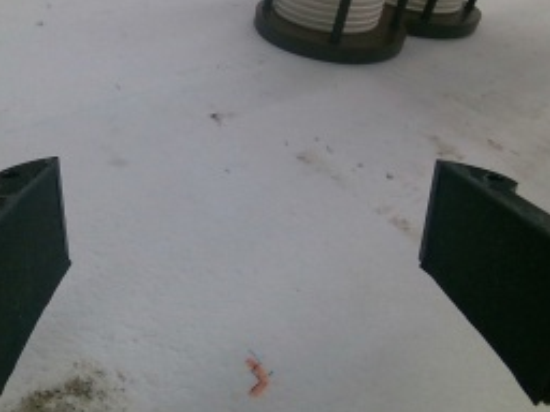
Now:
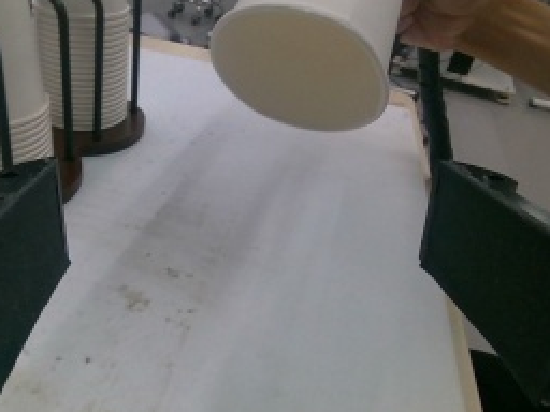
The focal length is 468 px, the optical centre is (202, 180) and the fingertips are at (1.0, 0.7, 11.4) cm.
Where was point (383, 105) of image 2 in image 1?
out of view
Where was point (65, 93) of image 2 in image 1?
out of view
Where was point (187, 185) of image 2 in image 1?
[524, 84]
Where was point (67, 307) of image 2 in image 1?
[375, 135]
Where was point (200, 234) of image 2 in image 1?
[534, 125]
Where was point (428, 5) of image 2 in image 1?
out of view
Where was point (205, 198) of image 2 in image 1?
[544, 99]
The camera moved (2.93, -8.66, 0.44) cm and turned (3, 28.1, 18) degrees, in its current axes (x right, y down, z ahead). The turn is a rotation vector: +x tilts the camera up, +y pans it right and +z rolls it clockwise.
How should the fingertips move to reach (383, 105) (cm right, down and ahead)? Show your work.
Match in image 1: out of view, so can't triangulate
Depth ≈ 18.6 cm
Right of the camera = (x − centre x) × depth ÷ focal length = (383 − 202) × 18.6 ÷ 468 = 7.2 cm
Down from the camera = (y − centre y) × depth ÷ focal length = (105 − 180) × 18.6 ÷ 468 = -3.0 cm
Offset = (right, down, depth) − fingertips = (7.2, -3.0, 18.6) − (1.0, 0.7, 11.4) = (6.2, -3.7, 7.2) cm
Would closing now pinch that exact spot? no
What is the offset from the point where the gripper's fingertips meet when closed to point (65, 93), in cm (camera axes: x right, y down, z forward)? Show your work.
Match in image 1: out of view, so can't triangulate
Depth ≈ 32.4 cm
Right of the camera = (x − centre x) × depth ÷ focal length = (65 − 202) × 32.4 ÷ 468 = -9.5 cm
Down from the camera = (y − centre y) × depth ÷ focal length = (93 − 180) × 32.4 ÷ 468 = -6.0 cm
Offset = (right, down, depth) − fingertips = (-9.5, -6.0, 32.4) − (1.0, 0.7, 11.4) = (-10.5, -6.7, 21.0) cm
Would closing now pinch that exact spot? no
